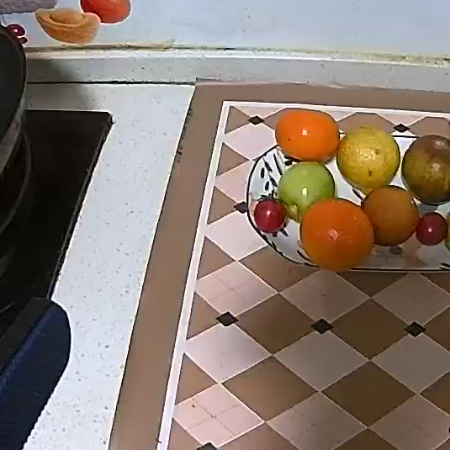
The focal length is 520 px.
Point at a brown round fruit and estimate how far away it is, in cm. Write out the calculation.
Position in the image: (390, 208)
Edges: (381, 187), (403, 242)
Size in pixels = sqrt((403 - 381)**2 + (242 - 187)**2) = 59 px
True size ~ 5.2 cm
Distance = focal length * true size / size in pixels = 520 * 5.2 / 59 = 45.8 cm
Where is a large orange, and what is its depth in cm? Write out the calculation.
Position in the image: (335, 227)
Edges: (299, 235), (373, 235)
Size in pixels = 373 - 299 = 74 px
True size ~ 6.1 cm
Distance = focal length * true size / size in pixels = 520 * 6.1 / 74 = 42.9 cm
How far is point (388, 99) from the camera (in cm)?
59.5
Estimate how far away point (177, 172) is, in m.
0.54
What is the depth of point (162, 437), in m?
0.36
